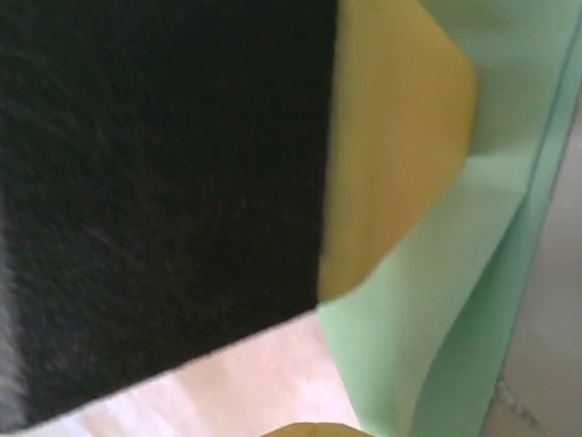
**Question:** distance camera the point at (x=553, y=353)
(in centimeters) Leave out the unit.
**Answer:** 8.4

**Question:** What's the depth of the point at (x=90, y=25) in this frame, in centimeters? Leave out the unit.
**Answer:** 4.3

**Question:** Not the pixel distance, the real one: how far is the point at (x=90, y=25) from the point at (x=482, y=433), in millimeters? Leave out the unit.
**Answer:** 85

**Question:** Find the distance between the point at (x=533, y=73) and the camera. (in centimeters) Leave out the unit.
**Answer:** 8.1

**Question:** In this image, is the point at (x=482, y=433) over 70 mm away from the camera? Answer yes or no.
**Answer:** Yes.

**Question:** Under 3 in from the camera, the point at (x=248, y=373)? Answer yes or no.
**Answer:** No.

